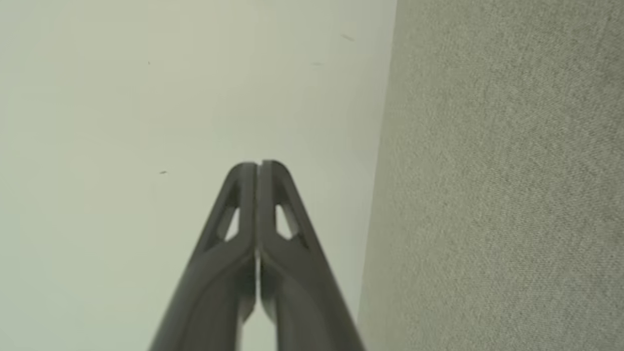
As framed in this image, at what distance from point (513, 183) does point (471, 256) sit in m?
0.06

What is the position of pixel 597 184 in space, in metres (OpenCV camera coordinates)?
(0.101, 0.003, 0.179)

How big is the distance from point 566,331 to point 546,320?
0.01 m

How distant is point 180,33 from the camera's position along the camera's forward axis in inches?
19.18

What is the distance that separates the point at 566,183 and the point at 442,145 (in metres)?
0.12

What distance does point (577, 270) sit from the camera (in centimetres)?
19.0

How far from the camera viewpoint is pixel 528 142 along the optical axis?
0.709ft

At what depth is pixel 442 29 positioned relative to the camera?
30.5cm

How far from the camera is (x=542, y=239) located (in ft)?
0.69

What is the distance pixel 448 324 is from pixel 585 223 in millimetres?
139

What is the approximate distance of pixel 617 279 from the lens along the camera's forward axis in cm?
17.2

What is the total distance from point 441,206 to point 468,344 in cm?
8.1

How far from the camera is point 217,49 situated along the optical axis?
1.674 ft

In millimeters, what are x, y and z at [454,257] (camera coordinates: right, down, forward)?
(82, 47, 291)

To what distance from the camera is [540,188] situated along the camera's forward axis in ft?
0.69

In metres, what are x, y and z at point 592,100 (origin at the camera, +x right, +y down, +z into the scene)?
(0.099, -0.027, 0.179)

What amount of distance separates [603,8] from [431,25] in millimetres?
158

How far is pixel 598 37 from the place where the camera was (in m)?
0.17
